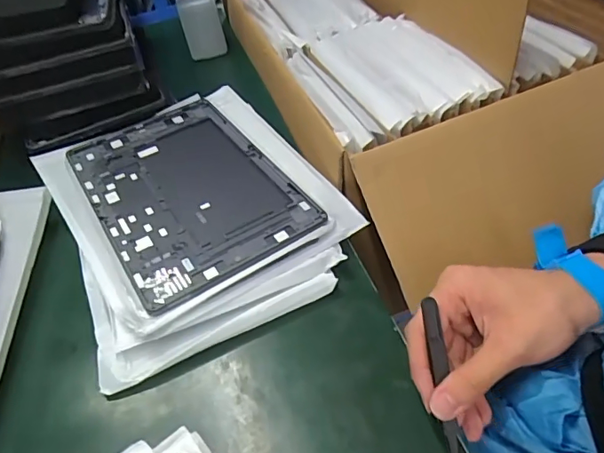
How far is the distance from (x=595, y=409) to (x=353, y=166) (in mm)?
286

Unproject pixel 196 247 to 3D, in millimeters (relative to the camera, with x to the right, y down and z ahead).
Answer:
(-89, 18, 421)

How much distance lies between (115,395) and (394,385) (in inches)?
8.02

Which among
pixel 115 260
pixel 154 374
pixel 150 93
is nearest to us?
pixel 154 374

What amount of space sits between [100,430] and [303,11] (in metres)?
0.558

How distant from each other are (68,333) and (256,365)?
166mm

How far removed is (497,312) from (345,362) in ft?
0.401

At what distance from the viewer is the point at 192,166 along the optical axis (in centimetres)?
50.3

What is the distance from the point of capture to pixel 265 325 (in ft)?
1.288

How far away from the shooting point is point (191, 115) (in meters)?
0.566

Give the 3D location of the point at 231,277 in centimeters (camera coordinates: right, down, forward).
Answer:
(-5.6, 4.0, 39.2)

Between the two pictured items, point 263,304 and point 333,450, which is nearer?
point 333,450

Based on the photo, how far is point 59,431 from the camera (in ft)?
1.165

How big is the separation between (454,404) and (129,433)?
0.732ft

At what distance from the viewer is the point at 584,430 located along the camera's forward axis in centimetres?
41.5

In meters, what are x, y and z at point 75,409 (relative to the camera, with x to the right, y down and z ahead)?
(-0.168, 0.135, 0.367)

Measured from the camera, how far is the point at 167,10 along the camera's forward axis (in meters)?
0.797

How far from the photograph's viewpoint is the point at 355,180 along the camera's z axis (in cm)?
43.9

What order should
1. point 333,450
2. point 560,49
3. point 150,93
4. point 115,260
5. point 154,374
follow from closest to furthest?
1. point 333,450
2. point 154,374
3. point 115,260
4. point 560,49
5. point 150,93

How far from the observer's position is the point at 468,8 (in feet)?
2.082

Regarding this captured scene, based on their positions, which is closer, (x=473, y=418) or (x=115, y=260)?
(x=473, y=418)

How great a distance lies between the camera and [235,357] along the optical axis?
0.378 meters

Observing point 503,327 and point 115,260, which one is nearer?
point 503,327
